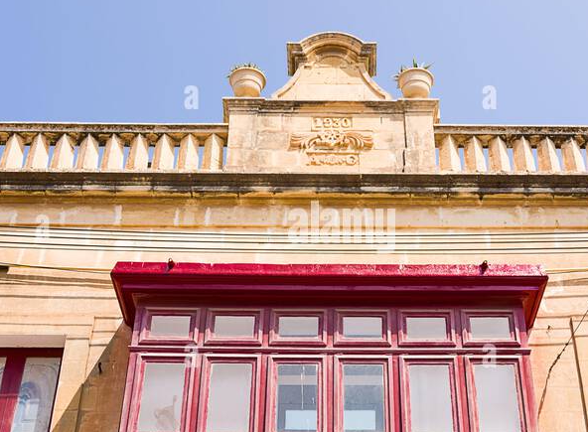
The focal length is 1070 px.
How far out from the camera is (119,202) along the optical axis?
10847mm

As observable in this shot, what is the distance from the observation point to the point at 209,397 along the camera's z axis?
28.5 ft

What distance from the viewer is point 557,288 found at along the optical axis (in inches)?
392

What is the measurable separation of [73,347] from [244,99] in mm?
3473

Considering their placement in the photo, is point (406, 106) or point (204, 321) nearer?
point (204, 321)

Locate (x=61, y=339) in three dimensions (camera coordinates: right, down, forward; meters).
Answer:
(-2.11, 1.12, 9.74)

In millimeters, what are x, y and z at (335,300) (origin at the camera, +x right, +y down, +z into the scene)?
(358, 733, 9248)

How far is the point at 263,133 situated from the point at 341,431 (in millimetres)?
4042

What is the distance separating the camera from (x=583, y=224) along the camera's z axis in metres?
10.5

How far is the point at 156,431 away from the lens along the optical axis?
8.54m

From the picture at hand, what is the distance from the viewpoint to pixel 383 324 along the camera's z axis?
9.12 metres

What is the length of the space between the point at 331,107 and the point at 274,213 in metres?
1.58

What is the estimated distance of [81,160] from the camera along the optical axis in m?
11.3

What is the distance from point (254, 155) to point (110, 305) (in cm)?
234

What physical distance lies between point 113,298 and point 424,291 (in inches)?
115

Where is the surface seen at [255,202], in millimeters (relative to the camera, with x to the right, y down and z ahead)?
(-382, -137, 10801)

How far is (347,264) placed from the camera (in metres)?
9.49

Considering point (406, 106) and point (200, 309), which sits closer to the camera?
point (200, 309)

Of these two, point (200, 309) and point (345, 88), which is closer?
point (200, 309)

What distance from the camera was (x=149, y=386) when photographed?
8.78 metres

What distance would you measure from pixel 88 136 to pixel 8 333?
8.41 ft
